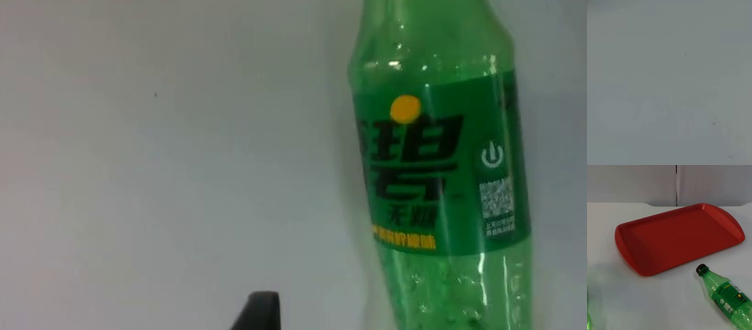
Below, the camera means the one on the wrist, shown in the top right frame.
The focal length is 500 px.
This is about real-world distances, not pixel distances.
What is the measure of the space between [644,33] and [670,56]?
0.143 feet

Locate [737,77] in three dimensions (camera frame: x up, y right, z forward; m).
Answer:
(0.005, 0.068, 0.505)

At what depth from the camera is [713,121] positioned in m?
0.471

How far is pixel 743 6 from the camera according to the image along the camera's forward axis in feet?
1.865

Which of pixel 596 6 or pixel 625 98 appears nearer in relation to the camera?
pixel 625 98

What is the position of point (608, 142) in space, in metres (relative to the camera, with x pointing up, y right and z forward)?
(-0.055, -0.055, 0.453)

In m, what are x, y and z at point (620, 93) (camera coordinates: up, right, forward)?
(-0.011, -0.048, 0.487)

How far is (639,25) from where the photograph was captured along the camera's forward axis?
546mm

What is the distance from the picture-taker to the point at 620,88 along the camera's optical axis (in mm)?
491

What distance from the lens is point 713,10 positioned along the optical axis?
22.22 inches

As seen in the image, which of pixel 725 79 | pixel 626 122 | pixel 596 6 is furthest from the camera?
pixel 596 6

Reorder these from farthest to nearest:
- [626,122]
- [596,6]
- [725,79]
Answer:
[596,6] > [725,79] > [626,122]

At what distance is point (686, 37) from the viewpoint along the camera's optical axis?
0.537 m

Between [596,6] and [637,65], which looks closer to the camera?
[637,65]

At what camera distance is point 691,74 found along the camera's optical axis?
1.656 ft

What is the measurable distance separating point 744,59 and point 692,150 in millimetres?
124

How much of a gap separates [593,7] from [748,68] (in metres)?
0.187

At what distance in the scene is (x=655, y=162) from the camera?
442 millimetres

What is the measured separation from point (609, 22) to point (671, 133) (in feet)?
0.522

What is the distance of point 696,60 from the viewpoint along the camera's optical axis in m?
0.517

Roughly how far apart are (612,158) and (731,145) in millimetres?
108

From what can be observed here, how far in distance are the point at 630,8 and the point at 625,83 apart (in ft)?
0.358
